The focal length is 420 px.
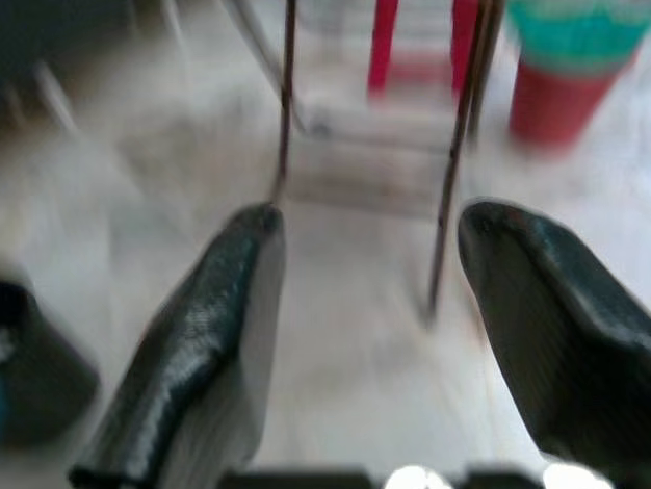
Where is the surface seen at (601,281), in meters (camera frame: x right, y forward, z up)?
(0.040, 0.061, -0.005)

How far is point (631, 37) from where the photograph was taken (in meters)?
0.972

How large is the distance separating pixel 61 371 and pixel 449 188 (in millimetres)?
960

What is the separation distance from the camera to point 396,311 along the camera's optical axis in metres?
0.959

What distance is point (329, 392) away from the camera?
0.875 metres

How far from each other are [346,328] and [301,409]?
19.6cm

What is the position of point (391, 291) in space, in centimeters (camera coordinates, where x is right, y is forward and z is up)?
(15.1, 98.7, -10.9)

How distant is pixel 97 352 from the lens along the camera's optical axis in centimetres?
96.5

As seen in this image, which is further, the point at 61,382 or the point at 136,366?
the point at 61,382

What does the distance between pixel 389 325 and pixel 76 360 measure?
0.683 metres

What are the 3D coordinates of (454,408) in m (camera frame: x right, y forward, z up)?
(0.256, 0.842, -0.325)

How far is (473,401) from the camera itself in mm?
847

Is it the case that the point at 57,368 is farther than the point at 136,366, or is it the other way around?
the point at 57,368

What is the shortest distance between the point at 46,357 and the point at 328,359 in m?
0.570

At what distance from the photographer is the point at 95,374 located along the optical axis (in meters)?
0.943

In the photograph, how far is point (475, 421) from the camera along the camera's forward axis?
82.5 centimetres

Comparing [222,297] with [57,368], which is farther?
[57,368]

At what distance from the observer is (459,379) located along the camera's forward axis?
0.871m

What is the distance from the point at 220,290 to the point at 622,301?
0.056 metres

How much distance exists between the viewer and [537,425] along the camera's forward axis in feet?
0.235

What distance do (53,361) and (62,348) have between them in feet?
0.110
